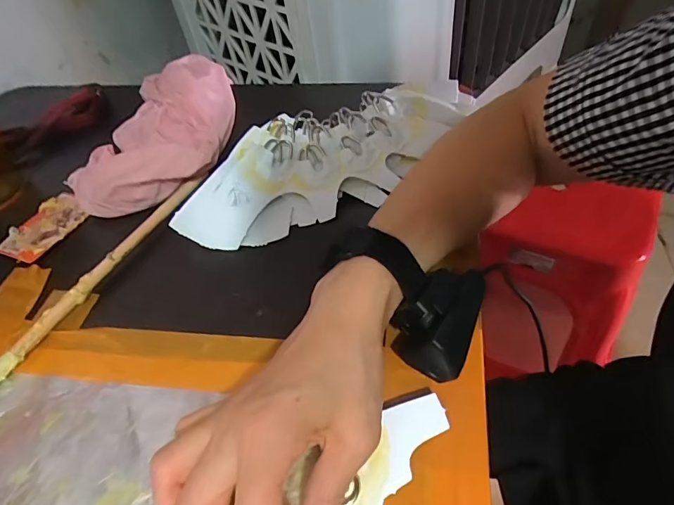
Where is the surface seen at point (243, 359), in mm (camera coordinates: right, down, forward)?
(-61, 71, 286)

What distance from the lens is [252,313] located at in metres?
0.312

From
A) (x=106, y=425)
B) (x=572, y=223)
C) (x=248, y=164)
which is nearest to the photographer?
(x=106, y=425)

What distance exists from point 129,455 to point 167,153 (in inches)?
8.81

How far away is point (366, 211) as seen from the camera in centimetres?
36.1

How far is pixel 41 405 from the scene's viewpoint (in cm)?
27.6

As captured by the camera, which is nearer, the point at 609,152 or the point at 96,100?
the point at 609,152

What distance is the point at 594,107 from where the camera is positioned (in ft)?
0.855

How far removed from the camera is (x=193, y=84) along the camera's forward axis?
430mm

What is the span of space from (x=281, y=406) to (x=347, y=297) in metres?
0.070

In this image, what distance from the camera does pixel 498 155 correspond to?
312 millimetres

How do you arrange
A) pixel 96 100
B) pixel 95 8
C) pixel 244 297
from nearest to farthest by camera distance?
1. pixel 244 297
2. pixel 96 100
3. pixel 95 8

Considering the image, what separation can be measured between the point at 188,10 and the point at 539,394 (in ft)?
2.369

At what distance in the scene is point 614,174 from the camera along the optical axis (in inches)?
11.01

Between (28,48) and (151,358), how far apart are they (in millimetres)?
506

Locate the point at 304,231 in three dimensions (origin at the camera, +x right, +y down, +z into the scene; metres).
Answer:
(-0.026, -0.017, 0.354)

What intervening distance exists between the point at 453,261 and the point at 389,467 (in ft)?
0.492

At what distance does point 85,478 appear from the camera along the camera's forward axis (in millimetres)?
242

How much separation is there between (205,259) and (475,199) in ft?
0.681

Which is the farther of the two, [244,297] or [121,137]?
[121,137]

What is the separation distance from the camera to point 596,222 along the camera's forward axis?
1.878ft

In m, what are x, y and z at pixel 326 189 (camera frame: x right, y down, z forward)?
(-0.008, -0.052, 0.359)

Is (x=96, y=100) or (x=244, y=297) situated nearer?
(x=244, y=297)
